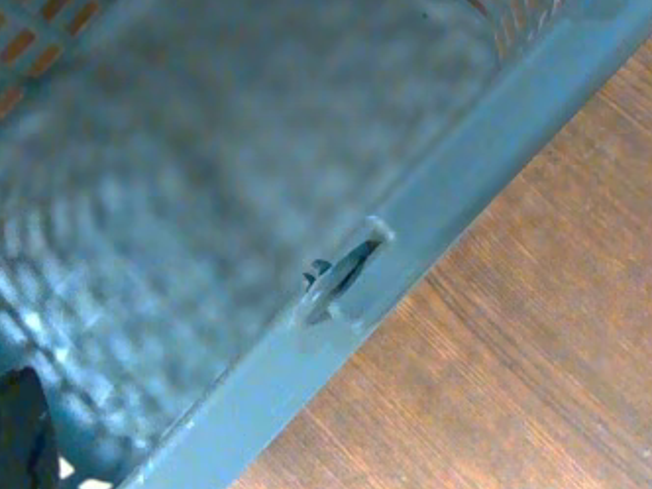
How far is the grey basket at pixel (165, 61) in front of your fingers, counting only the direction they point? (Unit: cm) 33.0 centimetres
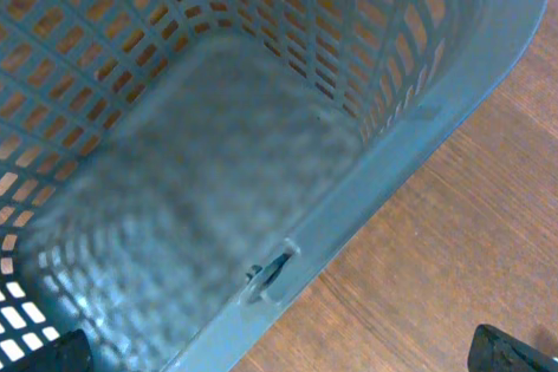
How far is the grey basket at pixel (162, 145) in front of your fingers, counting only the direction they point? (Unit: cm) 33.1 centimetres
